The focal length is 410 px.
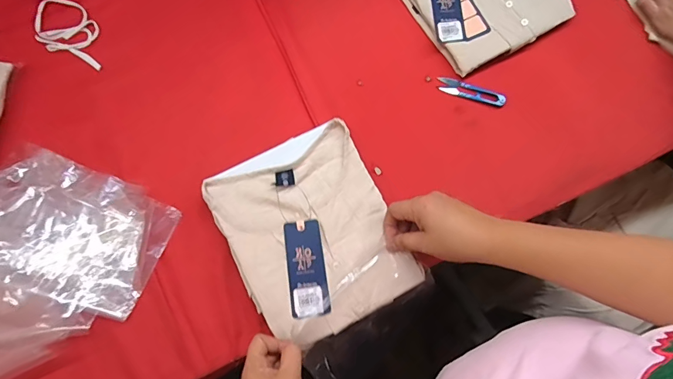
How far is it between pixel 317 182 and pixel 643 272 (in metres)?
0.367

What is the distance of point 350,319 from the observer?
1.672 ft

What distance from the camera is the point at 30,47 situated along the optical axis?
24.23 inches

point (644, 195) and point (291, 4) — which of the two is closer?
point (291, 4)

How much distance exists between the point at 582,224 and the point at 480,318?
508mm

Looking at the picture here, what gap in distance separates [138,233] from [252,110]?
244mm

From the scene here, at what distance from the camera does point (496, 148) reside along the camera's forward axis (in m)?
0.597

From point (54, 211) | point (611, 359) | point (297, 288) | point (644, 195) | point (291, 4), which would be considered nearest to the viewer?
point (611, 359)

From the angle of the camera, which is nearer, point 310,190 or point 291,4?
point 310,190

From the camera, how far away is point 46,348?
1.723ft

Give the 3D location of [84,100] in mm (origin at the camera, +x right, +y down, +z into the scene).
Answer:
(-375, -132, 604)

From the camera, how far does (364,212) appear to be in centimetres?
54.3

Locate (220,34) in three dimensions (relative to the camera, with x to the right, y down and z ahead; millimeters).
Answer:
(-185, -247, 645)

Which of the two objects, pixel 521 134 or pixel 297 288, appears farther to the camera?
pixel 521 134

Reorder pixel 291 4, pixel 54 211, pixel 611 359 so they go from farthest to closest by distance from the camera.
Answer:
pixel 291 4 → pixel 54 211 → pixel 611 359

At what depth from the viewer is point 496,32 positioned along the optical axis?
616 mm

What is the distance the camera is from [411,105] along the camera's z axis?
2.002 ft

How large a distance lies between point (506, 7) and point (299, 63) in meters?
0.329

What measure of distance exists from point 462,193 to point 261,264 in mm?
299

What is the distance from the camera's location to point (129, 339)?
53.2cm

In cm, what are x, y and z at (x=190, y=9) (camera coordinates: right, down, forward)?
(-23.4, -28.9, 65.0)

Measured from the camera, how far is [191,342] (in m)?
0.532

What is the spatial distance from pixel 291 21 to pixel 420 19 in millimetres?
206
